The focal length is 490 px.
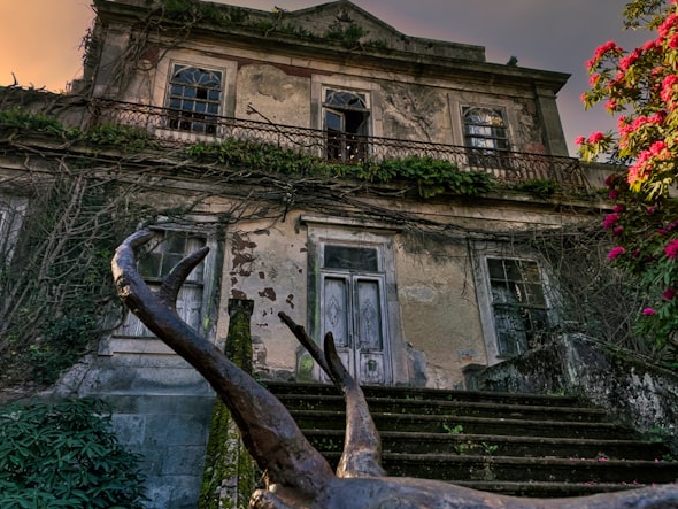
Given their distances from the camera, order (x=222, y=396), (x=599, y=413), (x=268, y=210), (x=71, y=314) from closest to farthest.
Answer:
(x=222, y=396)
(x=599, y=413)
(x=71, y=314)
(x=268, y=210)

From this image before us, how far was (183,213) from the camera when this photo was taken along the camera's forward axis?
7.96 m

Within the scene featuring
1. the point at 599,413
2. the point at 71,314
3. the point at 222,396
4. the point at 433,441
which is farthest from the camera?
the point at 71,314

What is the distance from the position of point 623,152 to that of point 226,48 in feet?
26.5

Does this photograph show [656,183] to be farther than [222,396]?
Yes

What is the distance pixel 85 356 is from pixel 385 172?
19.3ft

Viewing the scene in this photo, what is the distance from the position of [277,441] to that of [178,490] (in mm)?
5339

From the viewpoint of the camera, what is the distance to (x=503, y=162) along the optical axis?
10.9 metres

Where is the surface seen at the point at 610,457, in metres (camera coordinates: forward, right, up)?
(4.56, 2.46, -1.87)

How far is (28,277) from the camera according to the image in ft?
22.4

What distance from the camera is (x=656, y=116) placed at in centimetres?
490

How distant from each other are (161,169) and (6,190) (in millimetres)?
2364

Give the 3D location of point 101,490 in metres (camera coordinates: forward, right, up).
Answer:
(4.11, -2.11, -2.08)

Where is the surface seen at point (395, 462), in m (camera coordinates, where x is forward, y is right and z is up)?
(3.72, 0.42, -1.60)

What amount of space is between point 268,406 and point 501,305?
8.44 meters

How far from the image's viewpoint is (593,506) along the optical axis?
78 cm

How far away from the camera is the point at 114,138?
26.7ft

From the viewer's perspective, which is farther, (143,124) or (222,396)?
(143,124)

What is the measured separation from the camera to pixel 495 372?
25.0 ft

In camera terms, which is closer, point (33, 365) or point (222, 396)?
point (222, 396)

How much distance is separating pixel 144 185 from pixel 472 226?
235 inches

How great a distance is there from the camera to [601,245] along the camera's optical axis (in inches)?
375

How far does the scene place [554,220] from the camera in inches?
385
